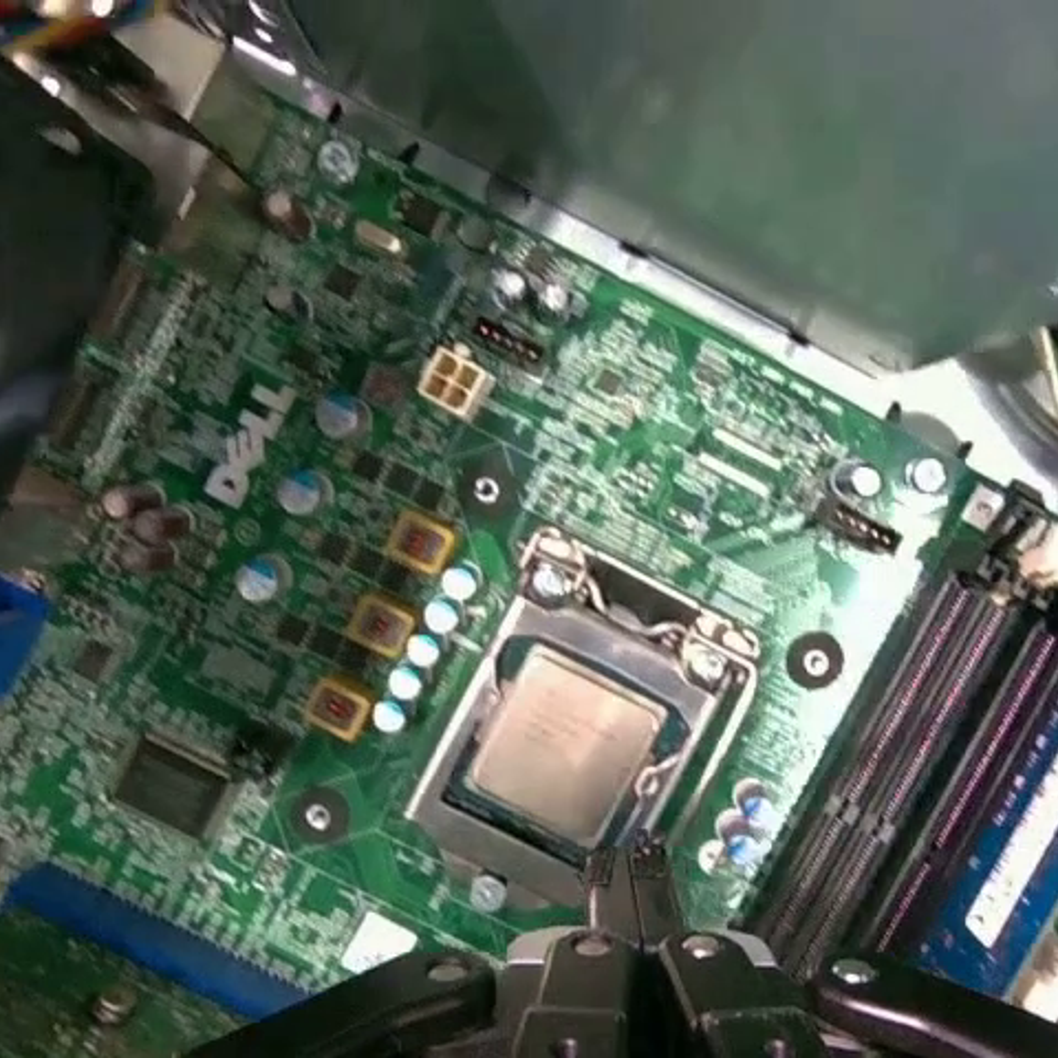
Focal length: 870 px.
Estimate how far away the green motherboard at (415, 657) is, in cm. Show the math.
Physical span ~ 16.0 cm
Opposite edges: (252, 963), (617, 279)
Span in pixels = sqrt((617 - 252)**2 + (963 - 279)**2) = 775 px
Depth = focal length * physical span / span in pixels = 870 * 16.0 / 775 = 18.0 cm
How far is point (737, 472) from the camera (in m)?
0.177
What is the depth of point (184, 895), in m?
0.179
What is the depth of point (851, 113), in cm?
9.6
